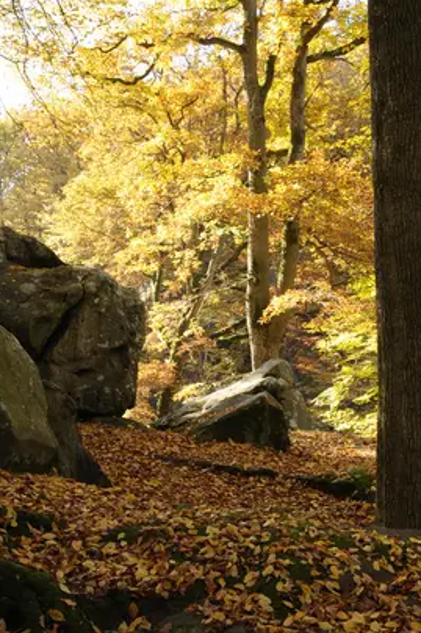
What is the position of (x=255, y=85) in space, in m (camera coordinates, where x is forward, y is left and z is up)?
(14.43, -1.06, 5.40)

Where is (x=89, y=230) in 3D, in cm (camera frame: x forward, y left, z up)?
(2012, 393, 281)

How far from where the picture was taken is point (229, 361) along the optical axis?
2323 centimetres

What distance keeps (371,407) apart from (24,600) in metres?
15.3

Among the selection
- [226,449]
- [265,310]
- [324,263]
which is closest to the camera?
[226,449]

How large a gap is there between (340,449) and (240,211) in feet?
21.5

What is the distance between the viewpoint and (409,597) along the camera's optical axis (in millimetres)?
4330

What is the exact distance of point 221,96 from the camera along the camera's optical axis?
1836cm

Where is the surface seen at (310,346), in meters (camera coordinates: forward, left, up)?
(23.76, -3.81, -1.13)

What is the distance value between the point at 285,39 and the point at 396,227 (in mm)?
10096

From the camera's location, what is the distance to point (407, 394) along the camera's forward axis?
5.44 meters

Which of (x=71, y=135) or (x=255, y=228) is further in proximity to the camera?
(x=255, y=228)

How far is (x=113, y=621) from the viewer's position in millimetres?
4155

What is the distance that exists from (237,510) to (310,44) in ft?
42.9

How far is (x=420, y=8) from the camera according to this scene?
213 inches

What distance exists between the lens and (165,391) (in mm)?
18424

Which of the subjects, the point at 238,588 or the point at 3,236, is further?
the point at 3,236

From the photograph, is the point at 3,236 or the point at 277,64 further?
the point at 277,64

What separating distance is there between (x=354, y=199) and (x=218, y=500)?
298 inches

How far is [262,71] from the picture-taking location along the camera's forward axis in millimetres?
17161

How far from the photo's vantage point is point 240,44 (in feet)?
47.7

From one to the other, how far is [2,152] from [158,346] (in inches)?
624

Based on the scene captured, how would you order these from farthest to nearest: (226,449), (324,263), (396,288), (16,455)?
(324,263), (226,449), (16,455), (396,288)
